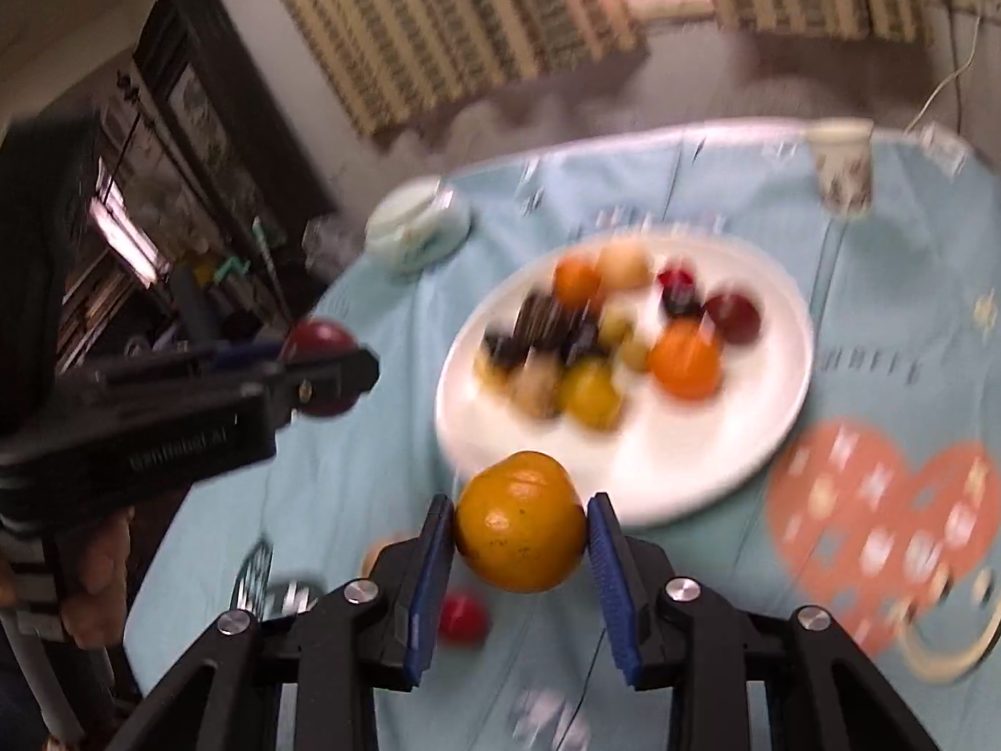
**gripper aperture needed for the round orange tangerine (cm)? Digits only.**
3

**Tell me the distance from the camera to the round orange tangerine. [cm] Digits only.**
11

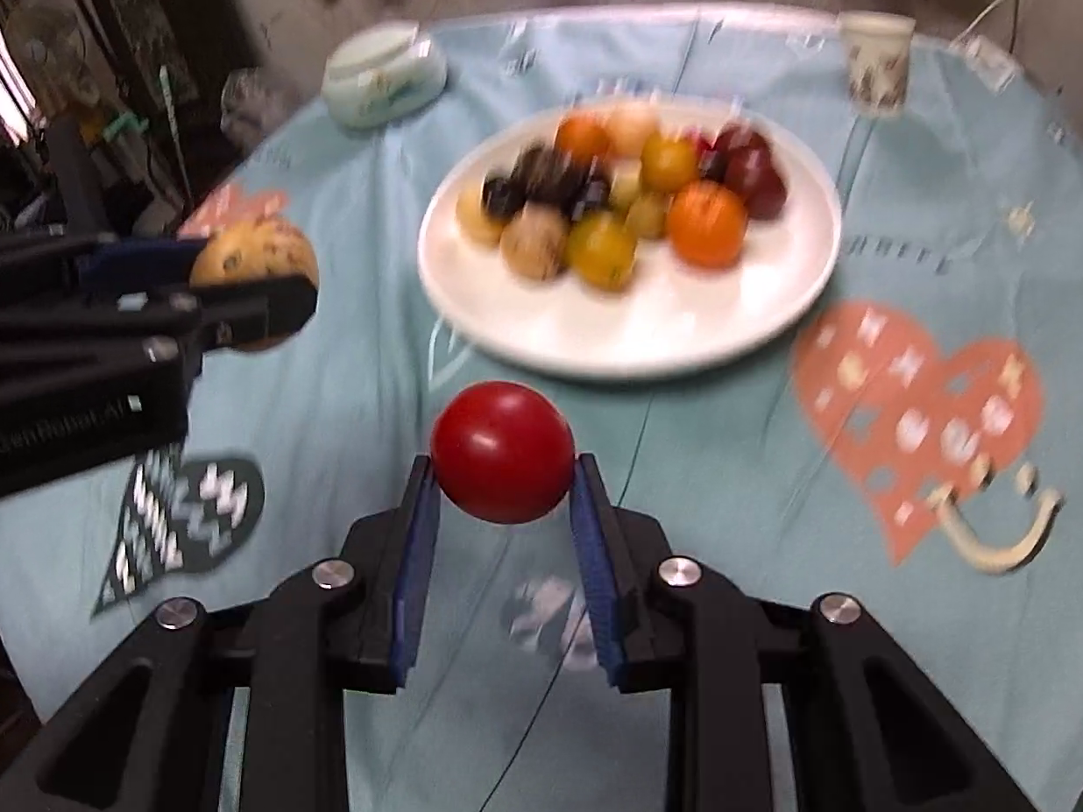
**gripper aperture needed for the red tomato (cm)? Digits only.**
3

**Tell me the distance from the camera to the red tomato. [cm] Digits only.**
11

